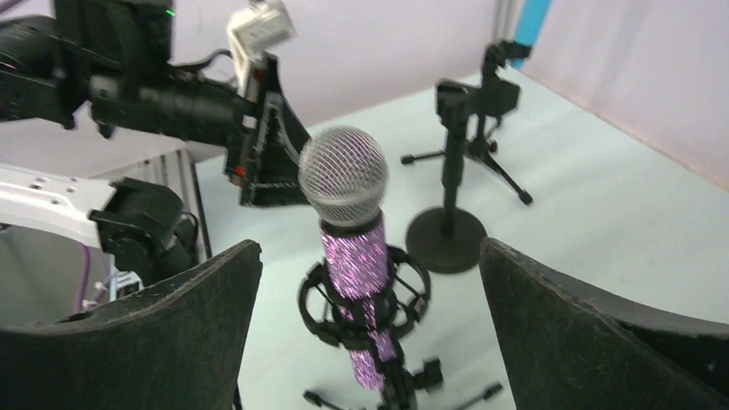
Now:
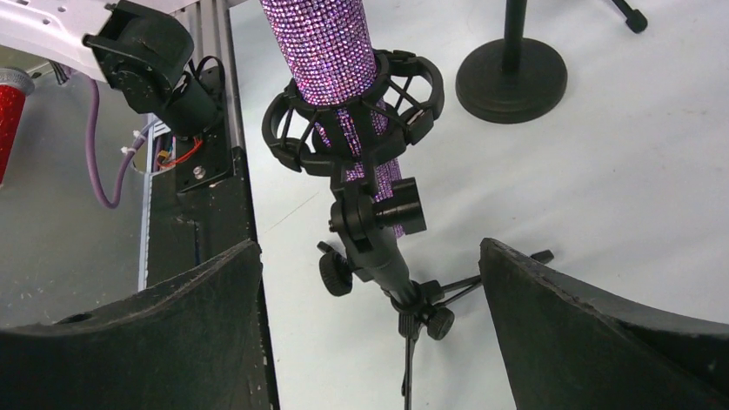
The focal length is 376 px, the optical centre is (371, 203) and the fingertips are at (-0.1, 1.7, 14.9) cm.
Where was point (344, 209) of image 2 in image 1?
[395, 383]
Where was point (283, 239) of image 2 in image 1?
[266, 392]
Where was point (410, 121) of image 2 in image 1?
[415, 307]
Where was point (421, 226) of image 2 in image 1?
[439, 387]
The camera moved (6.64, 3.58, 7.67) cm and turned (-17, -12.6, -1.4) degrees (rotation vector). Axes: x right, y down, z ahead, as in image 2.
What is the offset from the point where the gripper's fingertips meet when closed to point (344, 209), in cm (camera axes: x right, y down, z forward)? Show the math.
Same point in image 1: (395, 383)
Lens distortion: small
Without the rotation = (395, 383) rotated by (17, 12.6, 1.4) degrees = (472, 265)
Parallax in x = 472 − 344 = 128 px
Pixels from centre = 472 − 371 = 101 px
Depth = (focal length × move right − pixels from centre × move ahead) ÷ parallax = (376 × 6.64 − 101 × 7.67) ÷ 128 = (2496.64 − 774.67) ÷ 128 = 1721.97 ÷ 128 = 13.5 cm
Right of the camera = (x − centre x) × depth ÷ focal length = (344 − 371) × 13.5 ÷ 376 = -1.0 cm
Down from the camera = (y − centre y) × depth ÷ focal length = (209 − 203) × 13.5 ÷ 376 = 0.2 cm
From the fingertips = (right, down, depth) − fingertips = (-1.0, 0.2, 13.5) − (-0.1, 1.7, 14.9) = (-0.9, -1.5, -1.4) cm
Would the fingertips close on that exact spot? no
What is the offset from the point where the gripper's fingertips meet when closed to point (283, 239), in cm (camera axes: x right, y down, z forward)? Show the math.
Same point in image 1: (266, 392)
Lens distortion: small
Without the rotation = (266, 392) rotated by (17, 12.6, 1.4) degrees = (355, 262)
Parallax in x = 355 − 283 = 72 px
Pixels from centre = 355 − 371 = -16 px
Depth = (focal length × move right − pixels from centre × move ahead) ÷ parallax = (376 × 6.64 − (-16) × 7.67) ÷ 72 = (2496.64 − (-122.72)) ÷ 72 = 2619.36 ÷ 72 = 36.4 cm
Right of the camera = (x − centre x) × depth ÷ focal length = (283 − 371) × 36.4 ÷ 376 = -8.5 cm
Down from the camera = (y − centre y) × depth ÷ focal length = (239 − 203) × 36.4 ÷ 376 = 3.5 cm
From the fingertips = (right, down, depth) − fingertips = (-8.5, 3.5, 36.4) − (-0.1, 1.7, 14.9) = (-8.4, 1.8, 21.5) cm
Would the fingertips close on that exact spot? no
